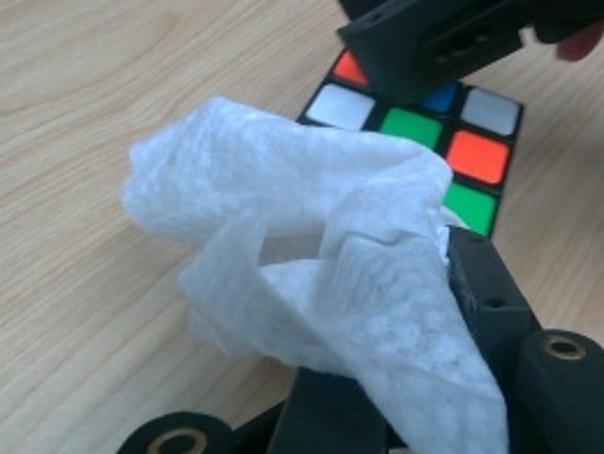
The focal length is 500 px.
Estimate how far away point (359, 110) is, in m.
0.131
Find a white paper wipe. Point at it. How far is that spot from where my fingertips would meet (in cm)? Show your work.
Where the fingertips would meet: pixel (425, 281), depth ≈ 11.2 cm
White paper wipe: pixel (306, 207), depth ≈ 8.4 cm
Forward = object depth - fingertip depth = 8.4 - 11.2 = -2.8 cm
Right of the fingertips ≈ -2.2 cm
Down from the fingertips ≈ -1.4 cm
Distance = √(forward² + right² + down²) = √((-2.8)² + (-2.2)² + (-1.4)²) = 3.8 cm
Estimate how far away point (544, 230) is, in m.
0.191
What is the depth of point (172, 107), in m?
0.194
